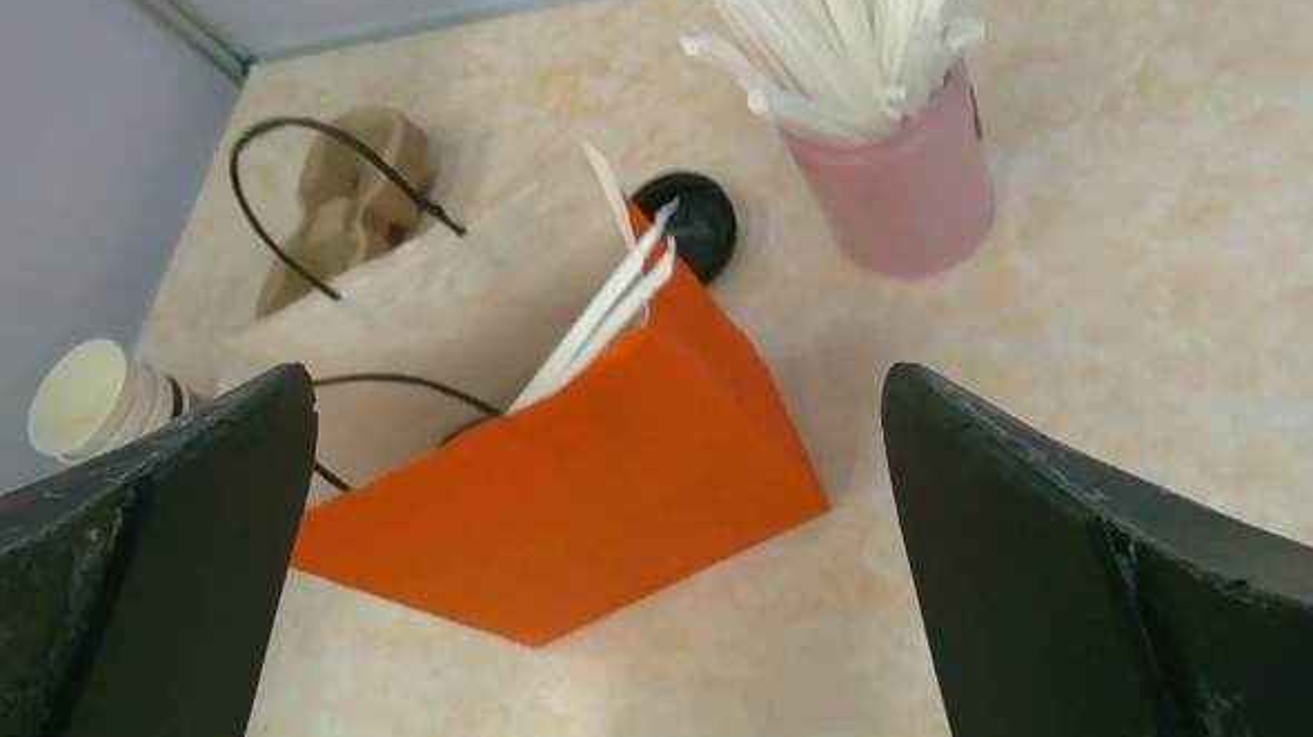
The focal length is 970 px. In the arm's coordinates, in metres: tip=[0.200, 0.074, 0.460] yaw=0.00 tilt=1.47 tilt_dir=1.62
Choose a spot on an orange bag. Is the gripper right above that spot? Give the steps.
Orange bag: pixel (521, 531)
Spot straight below the gripper: (977, 731)
Gap right in the image: about -0.176 m
Gap up in the image: about 0.078 m
Image right, in the arm's axes = (cos(yaw), sin(yaw)) = (cos(0.00), sin(0.00)) = (1.000, 0.000)
Image up, in the arm's axes = (-sin(yaw), cos(yaw)) = (0.000, 1.000)
Move = gap right * image right + gap up * image up = -0.176 * (1.000, 0.000) + 0.078 * (0.000, 1.000) = (-0.176, 0.078) m
Target = tip + move = (0.200, 0.074) + (-0.176, 0.078) = (0.024, 0.152) m
Distance to move = sqrt((-0.176)^2 + 0.078^2) = 0.193 m
Lined up (within 0.02 m)? 0.193 >= 0.02, so no
